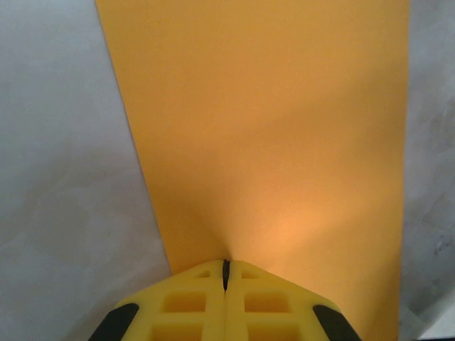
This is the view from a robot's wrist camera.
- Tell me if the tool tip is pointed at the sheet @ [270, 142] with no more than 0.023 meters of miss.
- No.
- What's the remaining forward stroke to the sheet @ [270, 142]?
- Estimated 1.3 centimeters.
